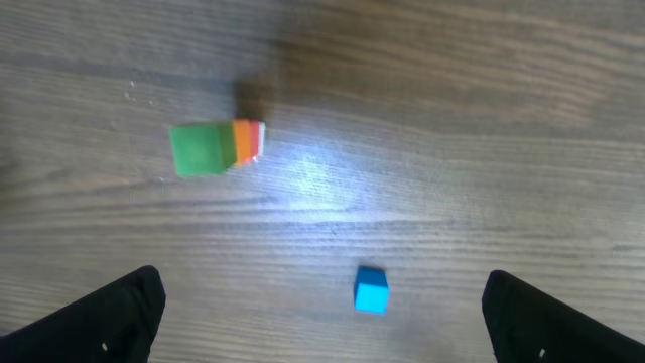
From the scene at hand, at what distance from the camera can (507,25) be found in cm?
24.2

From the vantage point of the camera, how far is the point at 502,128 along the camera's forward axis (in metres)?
0.263

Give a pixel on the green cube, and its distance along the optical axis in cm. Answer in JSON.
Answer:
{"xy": [201, 149], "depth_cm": 16.8}

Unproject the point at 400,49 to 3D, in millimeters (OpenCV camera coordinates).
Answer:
(60, -102, 249)

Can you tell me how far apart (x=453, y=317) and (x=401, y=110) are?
0.201 m

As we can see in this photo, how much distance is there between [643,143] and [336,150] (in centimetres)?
24.5

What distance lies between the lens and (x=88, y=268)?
31.4 cm

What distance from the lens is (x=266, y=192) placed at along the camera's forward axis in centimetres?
28.5

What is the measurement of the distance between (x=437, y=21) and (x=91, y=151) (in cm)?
30.1

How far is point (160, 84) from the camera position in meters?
0.263

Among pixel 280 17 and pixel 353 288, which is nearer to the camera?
pixel 280 17

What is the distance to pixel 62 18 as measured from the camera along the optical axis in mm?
253

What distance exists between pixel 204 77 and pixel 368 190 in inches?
6.34

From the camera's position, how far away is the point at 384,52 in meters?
0.250

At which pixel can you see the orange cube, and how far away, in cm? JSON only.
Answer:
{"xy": [246, 141], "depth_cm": 21.3}

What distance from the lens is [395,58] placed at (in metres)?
0.251

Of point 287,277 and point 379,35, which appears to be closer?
point 379,35

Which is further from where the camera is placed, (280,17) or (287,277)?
(287,277)

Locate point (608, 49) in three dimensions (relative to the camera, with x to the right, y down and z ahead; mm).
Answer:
(214, -101, 245)
